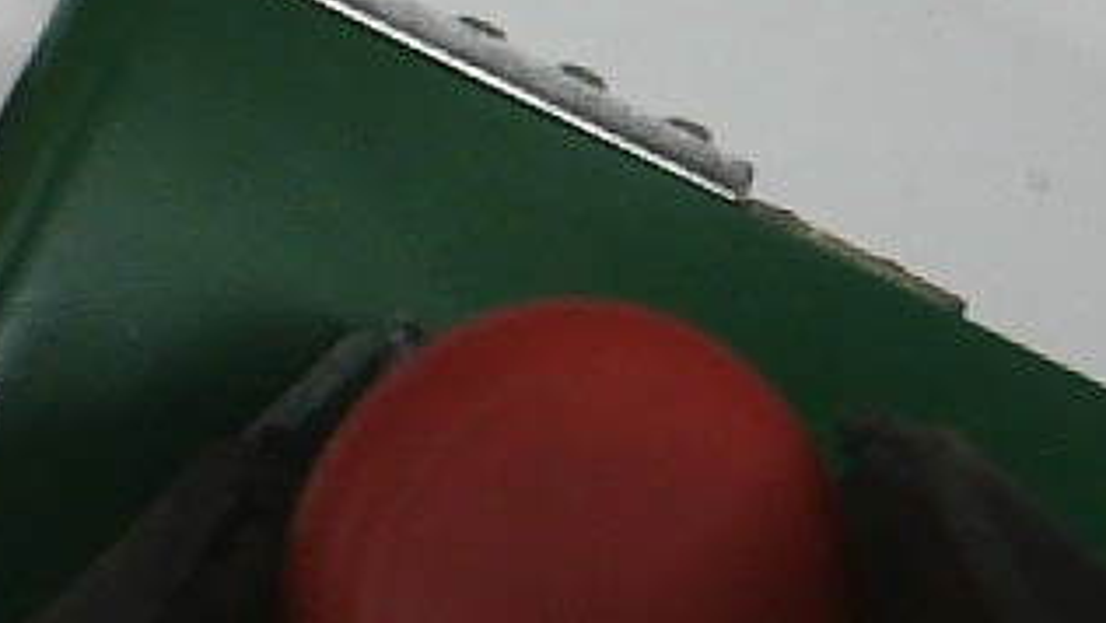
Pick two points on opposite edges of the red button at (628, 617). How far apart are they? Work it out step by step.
Physical size ≈ 3.6 cm
Opposite edges: (288, 617), (845, 617)
Apparent size = 845 − 288 = 557 px
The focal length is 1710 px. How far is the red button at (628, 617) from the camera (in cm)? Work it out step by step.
Depth = focal length × physical size ÷ apparent size = 1710 × 3.6 ÷ 557 = 11.1 cm
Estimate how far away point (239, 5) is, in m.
0.19
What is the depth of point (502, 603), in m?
0.11
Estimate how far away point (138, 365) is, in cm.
17.8
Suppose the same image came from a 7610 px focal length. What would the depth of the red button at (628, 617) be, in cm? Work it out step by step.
Depth = focal length × physical size ÷ apparent size = 7610 × 3.6 ÷ 557 = 49.2 cm
